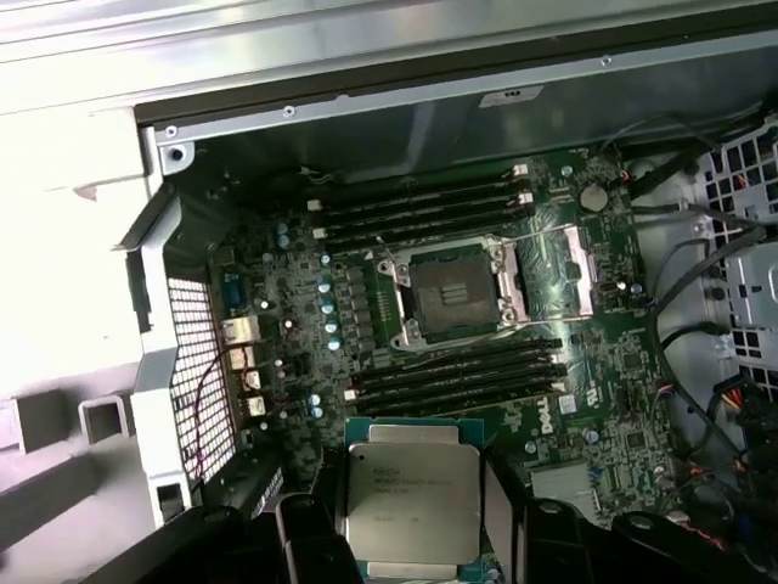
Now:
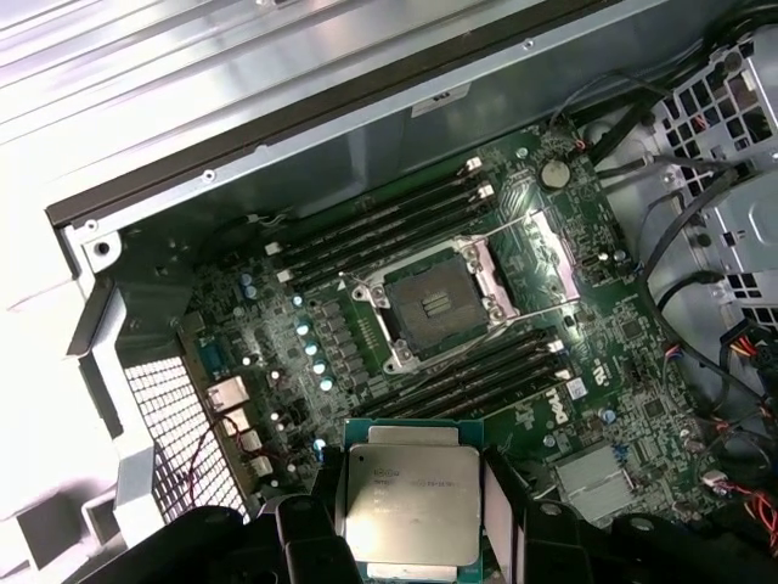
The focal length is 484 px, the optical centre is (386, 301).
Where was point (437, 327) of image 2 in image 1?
[449, 316]
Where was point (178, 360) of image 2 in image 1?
[204, 287]
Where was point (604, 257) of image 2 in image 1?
[622, 286]
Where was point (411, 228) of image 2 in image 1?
[447, 217]
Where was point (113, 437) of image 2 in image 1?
[141, 331]
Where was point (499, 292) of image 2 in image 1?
[515, 296]
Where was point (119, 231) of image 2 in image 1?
[195, 142]
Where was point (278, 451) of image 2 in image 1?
[275, 397]
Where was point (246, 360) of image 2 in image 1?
[264, 304]
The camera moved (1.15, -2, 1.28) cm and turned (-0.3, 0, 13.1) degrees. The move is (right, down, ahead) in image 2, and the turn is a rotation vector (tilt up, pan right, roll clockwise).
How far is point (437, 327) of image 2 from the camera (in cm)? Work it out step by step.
In image 1: (449, 316)
Lens distortion: small
With the camera's turn undone = (449, 316) rotated by (0.3, 0, -13.1) degrees = (450, 299)
Parallax in y = 299 - 327 = -28 px
Pixels from centre = 299 - 301 = -2 px
Depth = (focal length * move down - pixels from centre * move ahead) / parallax = (484 * (-2) - (-2) * 1.28) / (-28) = (-968 - (-2.56)) / (-28) = -965.44 / (-28) = 34.5 cm
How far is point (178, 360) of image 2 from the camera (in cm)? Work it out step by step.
In image 1: (204, 287)
Lens distortion: small
With the camera's turn undone = (204, 287) rotated by (0.3, 0, -13.1) degrees = (205, 326)
Parallax in y = 326 - 360 = -34 px
Pixels from centre = 326 - 301 = 25 px
Depth = (focal length * move down - pixels from centre * move ahead) / parallax = (484 * (-2) - 25 * 1.28) / (-34) = (-968 - 32) / (-34) = -1000 / (-34) = 29.4 cm
